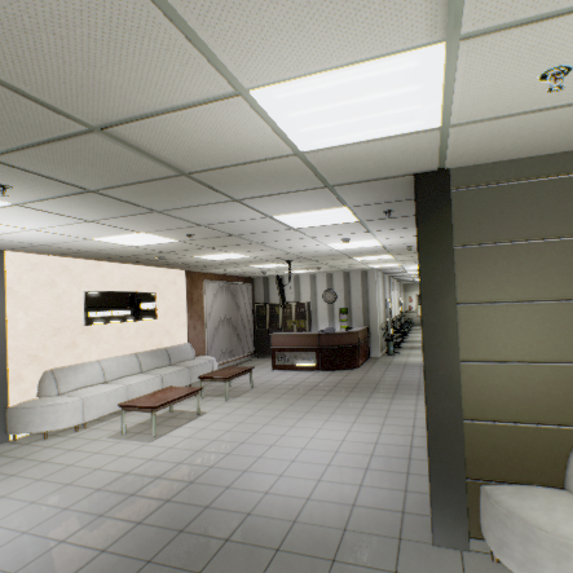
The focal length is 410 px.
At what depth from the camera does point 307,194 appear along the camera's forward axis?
4.32 metres

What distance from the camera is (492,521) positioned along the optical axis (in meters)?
3.27

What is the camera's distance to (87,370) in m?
8.29

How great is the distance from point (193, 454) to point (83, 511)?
185 cm

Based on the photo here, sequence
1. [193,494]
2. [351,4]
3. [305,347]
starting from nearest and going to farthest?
[351,4]
[193,494]
[305,347]

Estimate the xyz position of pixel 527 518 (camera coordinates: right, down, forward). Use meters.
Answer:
(1.69, 1.64, 2.99)

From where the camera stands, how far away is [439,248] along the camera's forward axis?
3.72 meters

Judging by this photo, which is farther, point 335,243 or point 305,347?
point 305,347

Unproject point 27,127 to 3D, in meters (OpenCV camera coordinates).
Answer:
(-1.55, -0.95, 2.40)

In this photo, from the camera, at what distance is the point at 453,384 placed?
3.65 meters

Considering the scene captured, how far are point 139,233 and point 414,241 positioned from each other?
5.25 meters

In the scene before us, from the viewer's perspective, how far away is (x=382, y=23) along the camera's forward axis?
5.63ft

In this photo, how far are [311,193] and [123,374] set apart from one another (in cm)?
698

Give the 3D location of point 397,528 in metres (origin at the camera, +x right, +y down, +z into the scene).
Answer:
(1.05, 2.30, 3.95)

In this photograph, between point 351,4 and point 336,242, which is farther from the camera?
point 336,242

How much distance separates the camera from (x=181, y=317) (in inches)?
478

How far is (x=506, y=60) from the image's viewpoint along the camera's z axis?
205 cm

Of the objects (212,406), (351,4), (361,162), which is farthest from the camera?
(212,406)

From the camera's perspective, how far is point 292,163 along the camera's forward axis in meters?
3.34

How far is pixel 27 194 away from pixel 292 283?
43.6 ft

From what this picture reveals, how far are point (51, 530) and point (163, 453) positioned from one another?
2169 mm

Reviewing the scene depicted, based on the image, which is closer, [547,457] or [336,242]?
[547,457]

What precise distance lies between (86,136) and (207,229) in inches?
134
